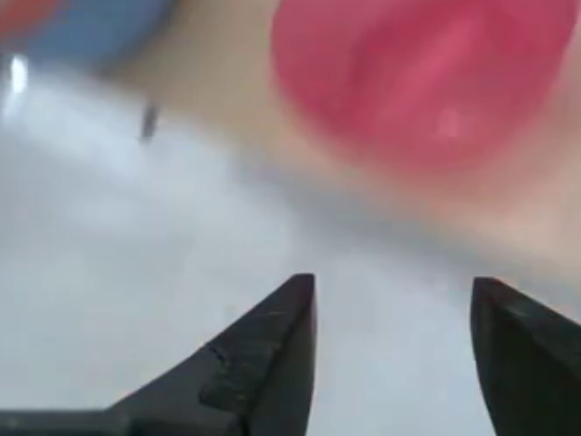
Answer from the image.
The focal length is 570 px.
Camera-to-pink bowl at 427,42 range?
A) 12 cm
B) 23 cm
B)
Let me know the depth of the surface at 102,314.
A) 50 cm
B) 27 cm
A)
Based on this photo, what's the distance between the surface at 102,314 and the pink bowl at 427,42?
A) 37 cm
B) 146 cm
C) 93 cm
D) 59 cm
A)
